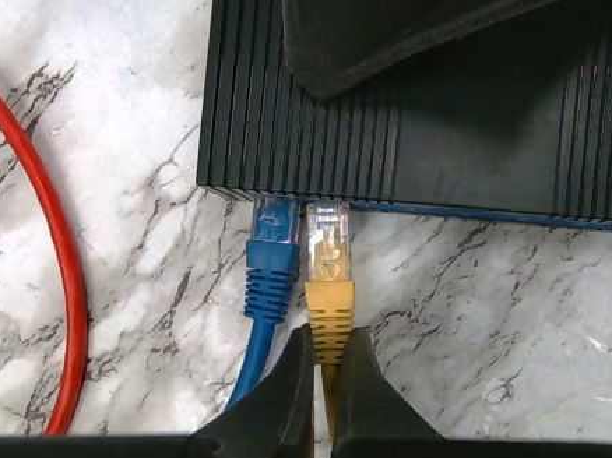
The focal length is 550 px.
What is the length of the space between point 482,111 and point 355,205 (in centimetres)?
4.1

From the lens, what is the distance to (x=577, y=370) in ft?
0.480

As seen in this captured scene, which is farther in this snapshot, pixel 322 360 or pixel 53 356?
pixel 53 356

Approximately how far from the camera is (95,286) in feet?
0.581

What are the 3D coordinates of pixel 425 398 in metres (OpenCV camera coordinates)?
(0.035, 0.050, 0.154)

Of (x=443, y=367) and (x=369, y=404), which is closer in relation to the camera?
(x=369, y=404)

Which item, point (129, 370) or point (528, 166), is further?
point (129, 370)

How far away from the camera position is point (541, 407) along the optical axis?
14.8 cm

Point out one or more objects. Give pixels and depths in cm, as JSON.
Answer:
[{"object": "black switch", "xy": [493, 141], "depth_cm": 13.0}]

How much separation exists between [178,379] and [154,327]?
0.058 feet

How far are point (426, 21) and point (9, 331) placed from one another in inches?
6.23

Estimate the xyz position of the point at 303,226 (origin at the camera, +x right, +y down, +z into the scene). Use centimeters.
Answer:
(0.0, 0.0, 16.1)

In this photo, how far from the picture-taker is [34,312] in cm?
18.1

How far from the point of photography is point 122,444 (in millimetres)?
35

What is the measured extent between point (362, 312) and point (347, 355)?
0.041 m

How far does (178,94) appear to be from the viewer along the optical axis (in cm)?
17.6

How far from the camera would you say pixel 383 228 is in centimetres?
16.0

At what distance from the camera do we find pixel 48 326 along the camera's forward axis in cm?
17.9
